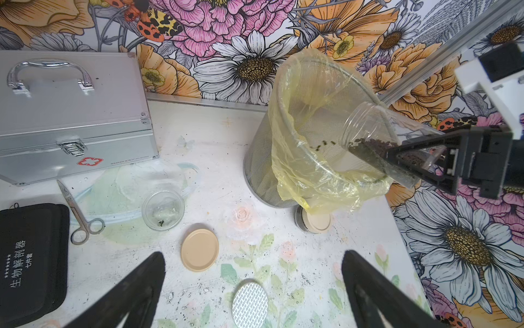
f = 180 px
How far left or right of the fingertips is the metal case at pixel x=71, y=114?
Left: 11.7 in.
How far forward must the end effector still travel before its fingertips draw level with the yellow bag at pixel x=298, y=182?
Around 7.3 in.
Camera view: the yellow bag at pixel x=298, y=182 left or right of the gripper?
Right.
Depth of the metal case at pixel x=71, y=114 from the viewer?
Around 11.6 in.
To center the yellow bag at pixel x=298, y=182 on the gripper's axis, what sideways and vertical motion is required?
Right: 2.6 in, then down: 3.0 in.
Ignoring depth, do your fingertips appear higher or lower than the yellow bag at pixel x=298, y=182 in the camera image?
Lower.
